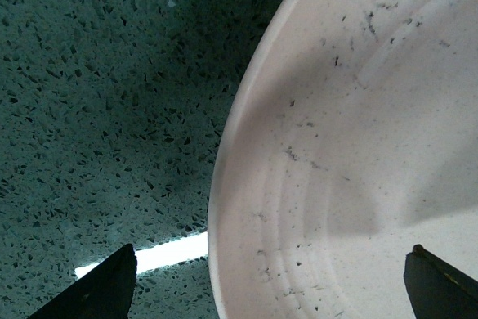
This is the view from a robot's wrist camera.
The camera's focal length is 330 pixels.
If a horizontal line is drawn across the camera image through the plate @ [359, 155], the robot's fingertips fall below it.
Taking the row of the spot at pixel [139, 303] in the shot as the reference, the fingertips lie above it.
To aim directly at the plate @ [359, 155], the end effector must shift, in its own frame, up.
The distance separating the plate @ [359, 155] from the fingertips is 4.6 centimetres.
